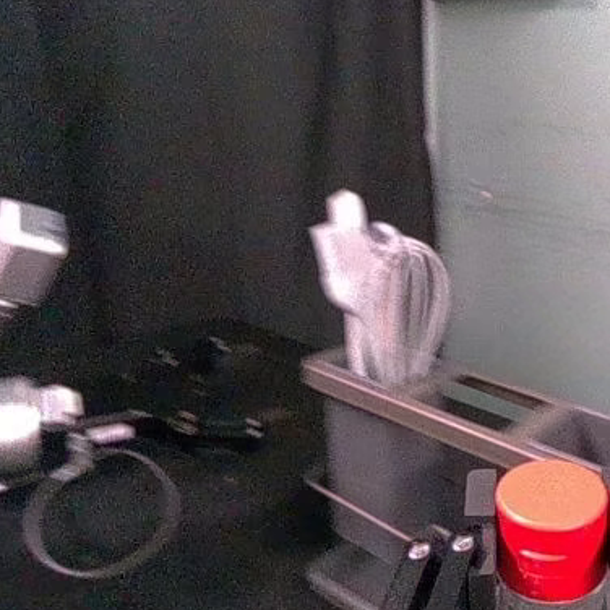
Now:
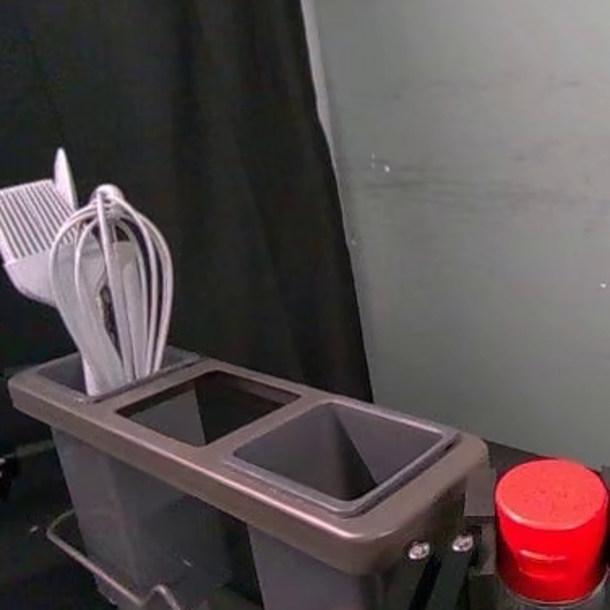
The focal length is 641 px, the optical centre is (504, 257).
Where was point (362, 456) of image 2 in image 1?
[598, 450]
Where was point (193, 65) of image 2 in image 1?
[330, 87]
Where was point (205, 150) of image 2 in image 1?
[329, 162]
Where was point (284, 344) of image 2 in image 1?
hidden
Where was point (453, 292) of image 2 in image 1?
[533, 312]
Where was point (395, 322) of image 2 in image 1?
[472, 332]
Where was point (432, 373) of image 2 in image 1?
hidden
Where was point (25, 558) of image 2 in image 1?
[233, 502]
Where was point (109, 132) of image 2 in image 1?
[255, 140]
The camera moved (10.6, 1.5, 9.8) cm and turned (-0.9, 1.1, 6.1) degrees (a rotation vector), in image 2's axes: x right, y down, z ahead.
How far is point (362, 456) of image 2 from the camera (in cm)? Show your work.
Same point in image 1: (598, 450)
Lens distortion: small
With the camera's turn undone = (598, 450) rotated by (0.9, -1.1, -6.1) degrees = (604, 428)
Parallax in x = 604 - 362 = 242 px
Pixels from centre = 604 - 504 = 100 px
Depth = (focal length * move right - pixels from centre * move ahead) / parallax = (641 * 10.6 - 100 * 9.8) / 242 = (6794.6 - 980) / 242 = 5814.6 / 242 = 24.0 cm
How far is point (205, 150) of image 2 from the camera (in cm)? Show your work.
Same point in image 1: (329, 162)
Lens distortion: small
With the camera's turn undone = (329, 162) rotated by (0.9, -1.1, -6.1) degrees = (306, 171)
Parallax in x = 306 - 205 = 101 px
Pixels from centre = 306 - 504 = -198 px
Depth = (focal length * move right - pixels from centre * move ahead) / parallax = (641 * 10.6 - (-198) * 9.8) / 101 = (6794.6 - (-1940.4)) / 101 = 8735 / 101 = 86.5 cm
